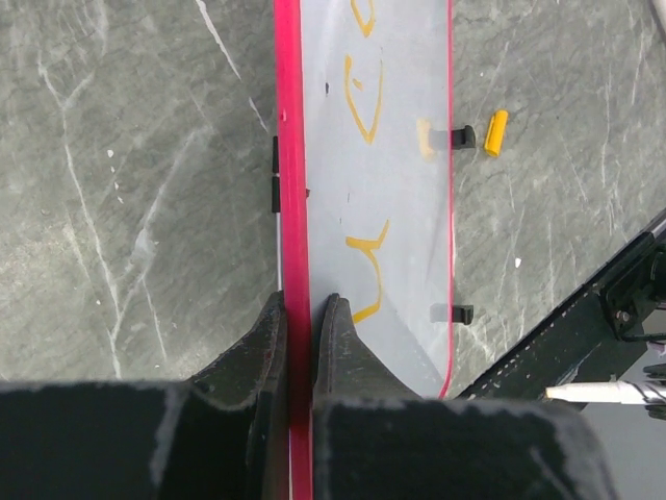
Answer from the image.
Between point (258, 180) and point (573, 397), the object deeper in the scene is point (258, 180).
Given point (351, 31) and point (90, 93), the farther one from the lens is point (90, 93).
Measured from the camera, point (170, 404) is 3.4 cm away.
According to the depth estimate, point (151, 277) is 29.8 cm from the camera.
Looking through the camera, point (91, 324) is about 28.4 cm away.
